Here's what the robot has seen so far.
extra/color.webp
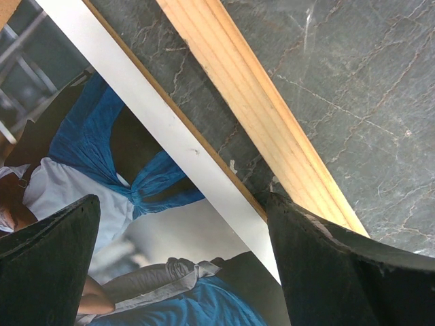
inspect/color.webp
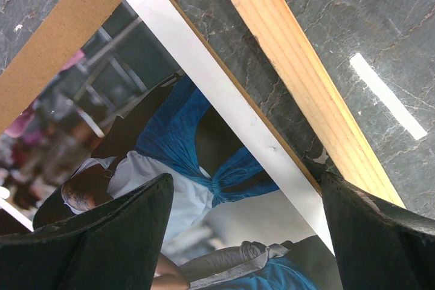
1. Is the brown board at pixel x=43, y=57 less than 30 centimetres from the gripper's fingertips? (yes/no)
yes
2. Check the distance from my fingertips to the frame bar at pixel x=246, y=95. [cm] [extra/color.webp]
6.2 centimetres
